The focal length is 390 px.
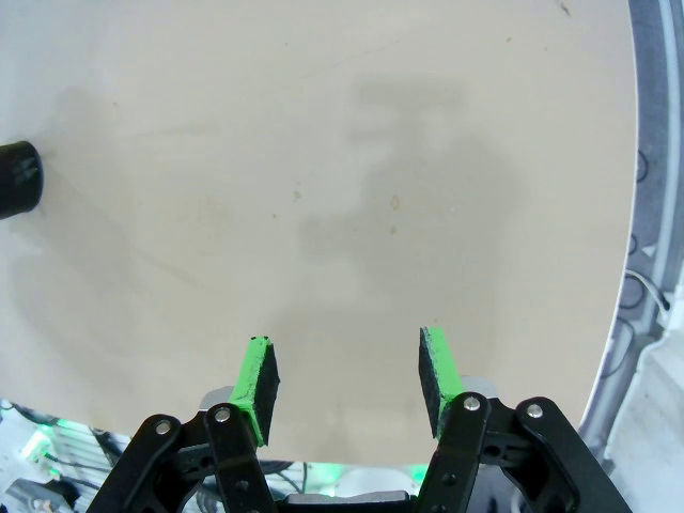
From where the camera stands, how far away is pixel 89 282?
347mm

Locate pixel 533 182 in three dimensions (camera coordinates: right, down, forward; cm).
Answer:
(15.8, -6.8, 28.8)

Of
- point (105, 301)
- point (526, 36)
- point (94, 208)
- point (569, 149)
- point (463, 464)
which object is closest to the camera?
point (463, 464)

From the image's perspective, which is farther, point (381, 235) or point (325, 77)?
point (381, 235)

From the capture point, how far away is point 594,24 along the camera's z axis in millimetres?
236

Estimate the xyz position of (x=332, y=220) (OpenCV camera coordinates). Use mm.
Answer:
(-8, -35, 310)

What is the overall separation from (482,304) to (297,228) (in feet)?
0.568

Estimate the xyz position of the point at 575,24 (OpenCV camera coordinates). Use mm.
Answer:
(197, -203, 239)

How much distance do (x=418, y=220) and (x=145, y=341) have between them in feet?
0.971

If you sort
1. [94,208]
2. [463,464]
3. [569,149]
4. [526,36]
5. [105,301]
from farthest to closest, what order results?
[105,301] → [94,208] → [569,149] → [526,36] → [463,464]

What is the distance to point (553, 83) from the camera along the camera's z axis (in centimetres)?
26.0

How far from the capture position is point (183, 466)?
3.63 inches

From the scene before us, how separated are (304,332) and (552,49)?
32.9 cm

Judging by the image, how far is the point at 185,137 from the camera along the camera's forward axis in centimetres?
29.6

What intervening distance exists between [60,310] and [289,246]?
29.4 centimetres

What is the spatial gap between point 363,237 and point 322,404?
0.177 m

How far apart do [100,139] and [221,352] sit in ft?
0.777

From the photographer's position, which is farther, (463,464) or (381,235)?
(381,235)

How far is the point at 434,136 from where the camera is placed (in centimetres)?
28.3

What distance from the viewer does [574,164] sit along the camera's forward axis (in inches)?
11.00

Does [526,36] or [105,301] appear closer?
[526,36]

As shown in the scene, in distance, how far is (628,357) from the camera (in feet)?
3.976

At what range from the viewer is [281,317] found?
34.2 cm
